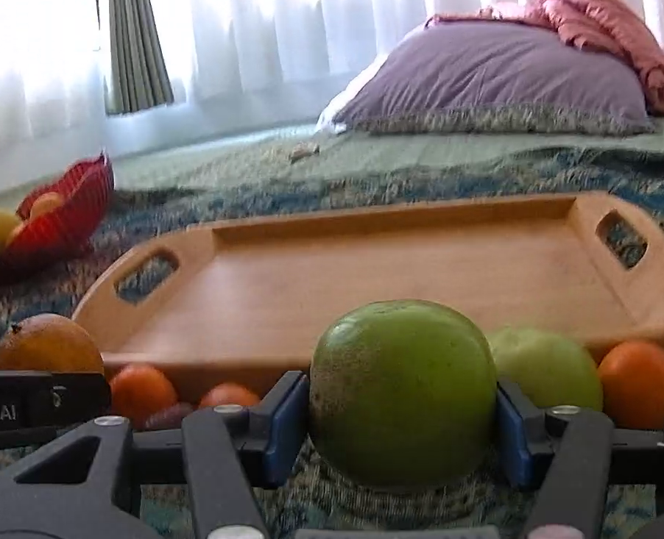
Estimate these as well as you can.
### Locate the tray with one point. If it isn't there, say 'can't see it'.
(375, 282)

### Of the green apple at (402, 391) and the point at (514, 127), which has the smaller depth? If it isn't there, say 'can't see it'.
the green apple at (402, 391)

